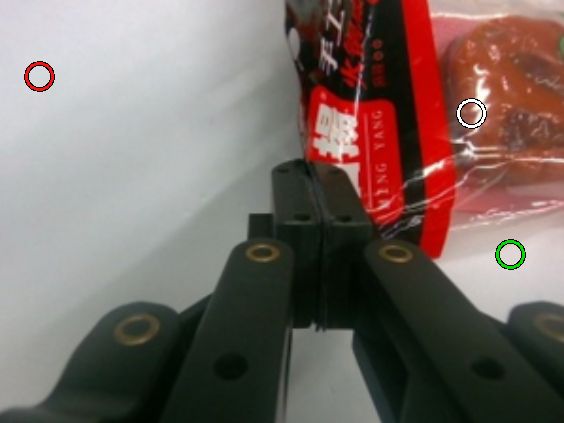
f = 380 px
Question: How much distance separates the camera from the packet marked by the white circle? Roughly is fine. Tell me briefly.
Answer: 11cm.

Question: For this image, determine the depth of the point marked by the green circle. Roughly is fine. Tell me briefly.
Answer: The depth is 13cm.

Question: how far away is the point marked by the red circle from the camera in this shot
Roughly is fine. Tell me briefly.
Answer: I'd say 11cm.

